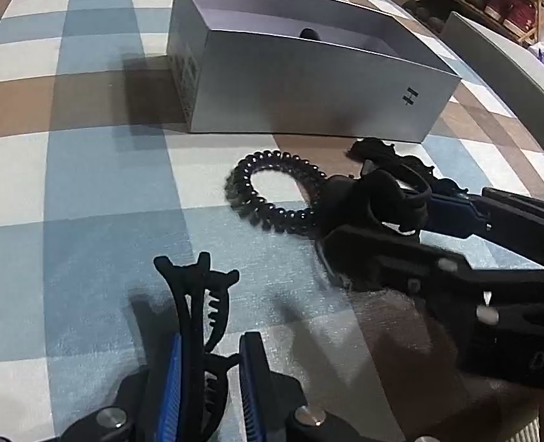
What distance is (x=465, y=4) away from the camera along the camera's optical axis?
130.5 cm

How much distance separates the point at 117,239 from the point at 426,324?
0.492 feet

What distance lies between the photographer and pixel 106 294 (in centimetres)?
13.5

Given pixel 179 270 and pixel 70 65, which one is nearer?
pixel 179 270

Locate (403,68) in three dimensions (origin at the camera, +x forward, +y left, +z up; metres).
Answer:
(0.214, -0.083, 0.093)

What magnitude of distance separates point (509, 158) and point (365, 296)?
0.278m

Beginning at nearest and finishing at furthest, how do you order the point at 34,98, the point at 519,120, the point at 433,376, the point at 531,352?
the point at 531,352 < the point at 433,376 < the point at 34,98 < the point at 519,120

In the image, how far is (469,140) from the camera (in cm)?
32.2

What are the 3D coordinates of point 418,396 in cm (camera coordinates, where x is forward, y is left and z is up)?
(14.8, -6.7, -7.4)

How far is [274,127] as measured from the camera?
8.83 inches

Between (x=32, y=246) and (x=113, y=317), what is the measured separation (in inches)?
1.90

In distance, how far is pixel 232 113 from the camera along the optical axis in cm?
20.5

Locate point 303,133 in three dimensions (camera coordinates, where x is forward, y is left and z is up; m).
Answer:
(0.236, -0.020, 0.054)

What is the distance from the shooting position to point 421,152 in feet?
0.897

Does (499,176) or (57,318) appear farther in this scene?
(499,176)

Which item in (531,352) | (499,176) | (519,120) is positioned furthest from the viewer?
(519,120)

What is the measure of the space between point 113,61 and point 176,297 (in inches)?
7.60

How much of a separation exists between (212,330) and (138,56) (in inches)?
8.29

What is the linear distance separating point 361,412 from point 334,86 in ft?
0.554

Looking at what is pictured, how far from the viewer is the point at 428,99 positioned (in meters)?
0.243

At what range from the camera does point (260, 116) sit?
0.699 ft

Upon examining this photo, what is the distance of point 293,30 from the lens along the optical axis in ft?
0.896

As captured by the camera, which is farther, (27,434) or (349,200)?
(349,200)
